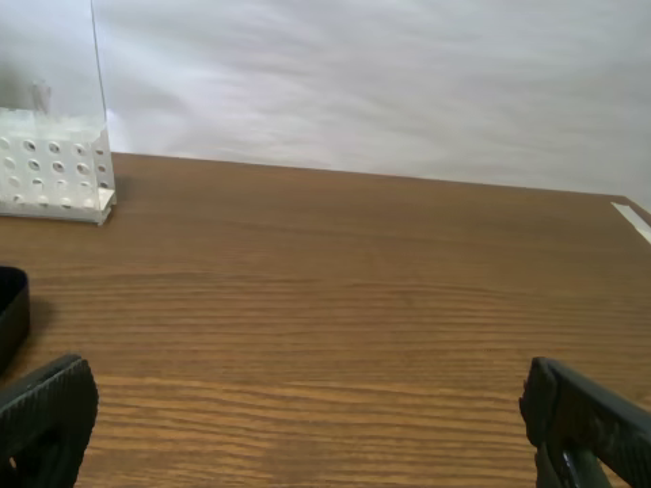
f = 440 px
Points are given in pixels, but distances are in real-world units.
Compute the norm of the vector from the spot at [574, 419] to the spot at [224, 370].
The distance is about 26.5 cm.
Distance, the spot at [567, 195] to the spot at [174, 420]?
About 63.3 cm, straight-line.
Estimate how far from the lens the spot at [174, 420] is.
The spot at [174, 420] sits about 26.9 cm away.
how far the spot at [166, 301] from the spot at [357, 79]
About 37.5 cm, straight-line.
Which has more distance from the camera: the spot at [567, 195] or the spot at [495, 313]?
Looks like the spot at [567, 195].
